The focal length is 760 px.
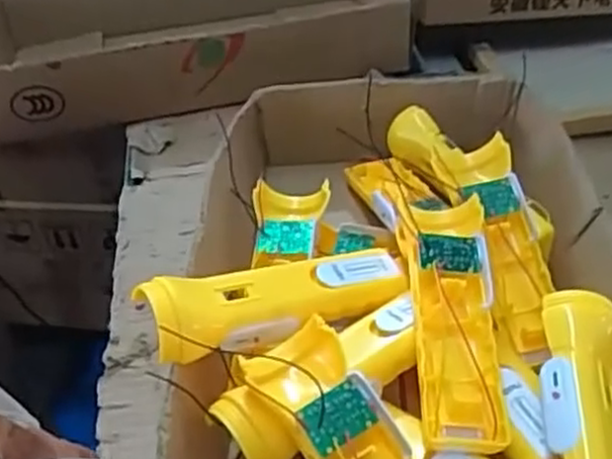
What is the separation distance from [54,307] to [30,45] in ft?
1.649

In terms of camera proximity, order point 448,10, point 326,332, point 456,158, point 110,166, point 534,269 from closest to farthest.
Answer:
point 326,332 → point 534,269 → point 456,158 → point 448,10 → point 110,166

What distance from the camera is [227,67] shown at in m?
0.695

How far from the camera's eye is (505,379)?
16.69 inches

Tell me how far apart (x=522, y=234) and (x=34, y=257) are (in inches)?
34.97

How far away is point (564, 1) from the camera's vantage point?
78.7 centimetres

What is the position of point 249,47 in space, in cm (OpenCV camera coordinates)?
(-5.1, -16.4, 68.8)

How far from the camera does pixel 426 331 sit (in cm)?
42.1

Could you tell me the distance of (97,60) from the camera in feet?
2.195

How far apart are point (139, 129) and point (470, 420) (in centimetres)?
42.9

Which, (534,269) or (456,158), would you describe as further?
(456,158)

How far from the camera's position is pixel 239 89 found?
2.331 ft

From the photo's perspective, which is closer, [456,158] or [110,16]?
[456,158]

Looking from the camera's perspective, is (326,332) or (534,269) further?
(534,269)

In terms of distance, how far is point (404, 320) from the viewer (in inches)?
17.14

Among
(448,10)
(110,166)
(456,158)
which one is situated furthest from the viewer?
(110,166)

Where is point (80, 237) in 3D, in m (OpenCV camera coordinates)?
(-0.344, 0.013, 1.158)

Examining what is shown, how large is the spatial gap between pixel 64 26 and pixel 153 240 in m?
0.369

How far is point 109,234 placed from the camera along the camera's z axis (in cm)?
114.5

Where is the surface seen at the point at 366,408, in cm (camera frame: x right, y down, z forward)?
(3.0, 8.8, 37.5)

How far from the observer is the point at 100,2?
831 millimetres

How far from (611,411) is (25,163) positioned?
91.2cm

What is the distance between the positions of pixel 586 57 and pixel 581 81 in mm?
30
